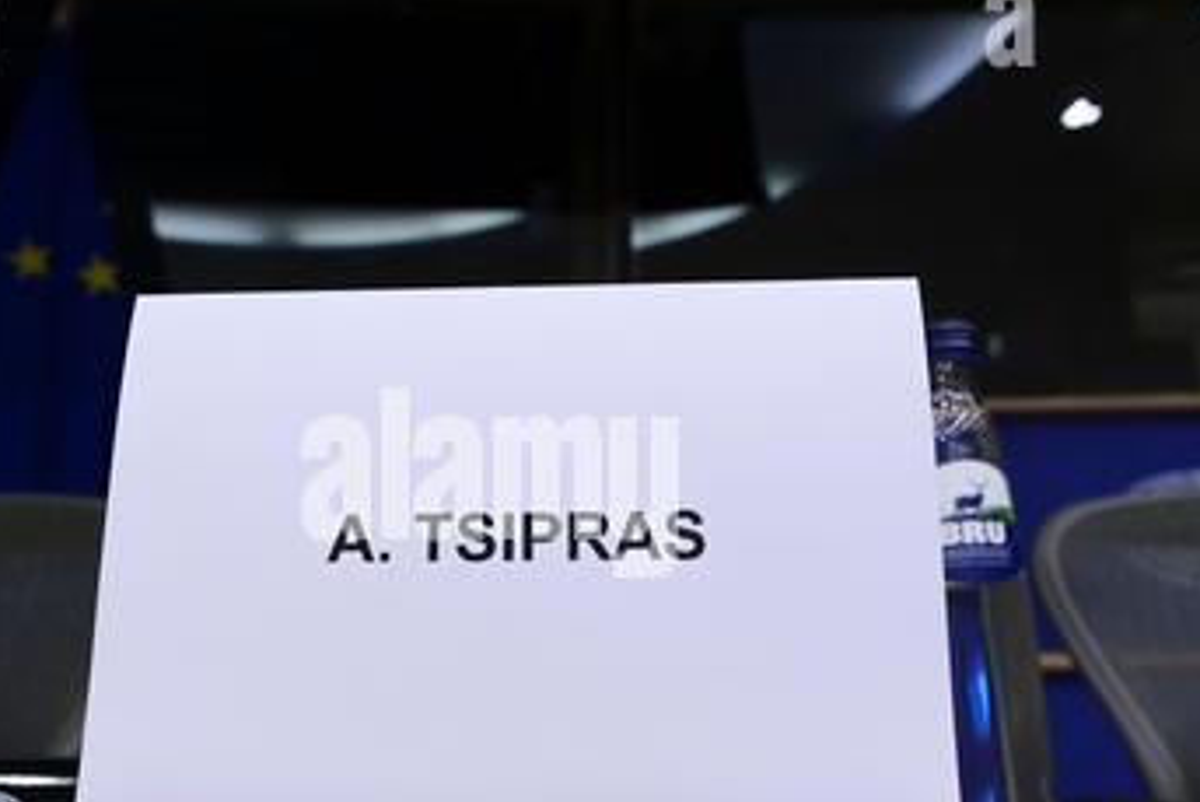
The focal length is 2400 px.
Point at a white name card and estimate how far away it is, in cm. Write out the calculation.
Location: (526, 555)
Endpoints: (106, 569), (939, 541)
Apparent span = sqrt((939 - 106)^2 + (569 - 541)^2) = 833 px
True span ≈ 22.3 cm
Distance = focal length * true span / apparent span = 2400 * 22.3 / 833 = 64.2 cm
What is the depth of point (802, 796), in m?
0.627
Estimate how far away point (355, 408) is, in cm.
65.4
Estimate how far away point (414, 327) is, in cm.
66.9
